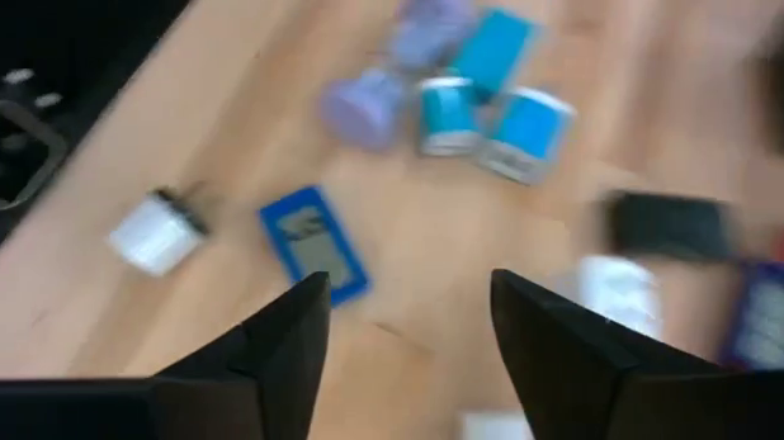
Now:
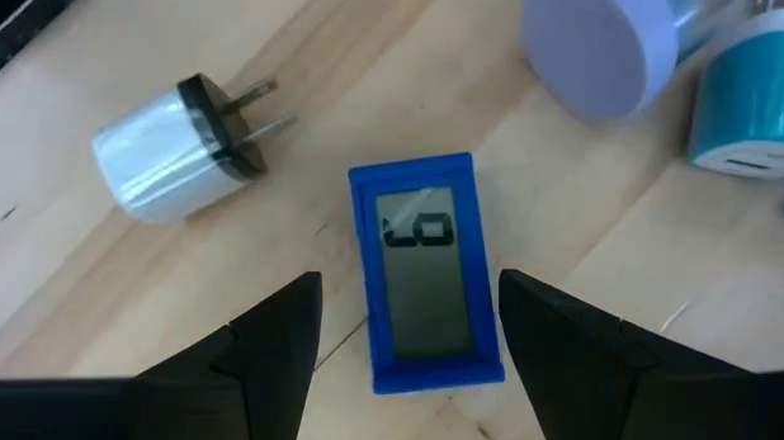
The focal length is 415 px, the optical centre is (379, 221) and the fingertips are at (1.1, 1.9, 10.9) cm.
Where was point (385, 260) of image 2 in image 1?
[292, 250]
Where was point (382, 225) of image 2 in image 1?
[284, 233]
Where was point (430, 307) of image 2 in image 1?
[326, 266]
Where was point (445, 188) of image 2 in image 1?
[312, 204]
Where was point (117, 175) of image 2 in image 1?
[129, 250]
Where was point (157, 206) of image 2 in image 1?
[158, 260]
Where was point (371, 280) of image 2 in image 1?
[288, 263]
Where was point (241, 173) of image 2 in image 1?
[200, 233]
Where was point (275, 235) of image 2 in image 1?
[227, 264]
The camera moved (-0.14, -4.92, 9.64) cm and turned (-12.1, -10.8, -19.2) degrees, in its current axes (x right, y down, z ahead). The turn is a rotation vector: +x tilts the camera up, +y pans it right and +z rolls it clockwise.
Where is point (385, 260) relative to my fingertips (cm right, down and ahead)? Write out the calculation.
Same point in image 1: (292, 250)
Lens distortion: small
Corrected for the turn = (292, 250) rotated by (12.1, 10.8, 19.2) degrees = (380, 146)
Disparity in y = 146 − 260 = -114 px
Pixels from centre = 146 − 221 = -75 px
Depth = (focal length × move down − pixels from centre × move ahead) ÷ disparity = (415 × (-4.92) − (-75) × 9.64) ÷ (-114) = (-2041.8 − (-723)) ÷ (-114) = -1318.8 ÷ (-114) = 11.6 cm
Right of the camera = (x − centre x) × depth ÷ focal length = (385 − 379) × 11.6 ÷ 415 = 0.2 cm
Down from the camera = (y − centre y) × depth ÷ focal length = (260 − 221) × 11.6 ÷ 415 = 1.1 cm
Offset = (right, down, depth) − fingertips = (0.2, 1.1, 11.6) − (1.1, 1.9, 10.9) = (-0.9, -0.8, 0.7) cm
Between the fingers? maybe
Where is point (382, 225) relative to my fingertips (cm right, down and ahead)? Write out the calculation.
Same point in image 1: (284, 233)
Lens distortion: small
Corrected for the turn = (284, 233) rotated by (12.1, 10.8, 19.2) degrees = (377, 128)
Disparity in y = 128 − 225 = -97 px
Pixels from centre = 128 − 221 = -93 px
Depth = (focal length × move down − pixels from centre × move ahead) ÷ disparity = (415 × (-4.92) − (-93) × 9.64) ÷ (-97) = (-2041.8 − (-896.52)) ÷ (-97) = -1145.28 ÷ (-97) = 11.8 cm
Right of the camera = (x − centre x) × depth ÷ focal length = (382 − 379) × 11.8 ÷ 415 = 0.1 cm
Down from the camera = (y − centre y) × depth ÷ focal length = (225 − 221) × 11.8 ÷ 415 = 0.1 cm
Offset = (right, down, depth) − fingertips = (0.1, 0.1, 11.8) − (1.1, 1.9, 10.9) = (-1.0, -1.8, 0.9) cm
Between the fingers? maybe
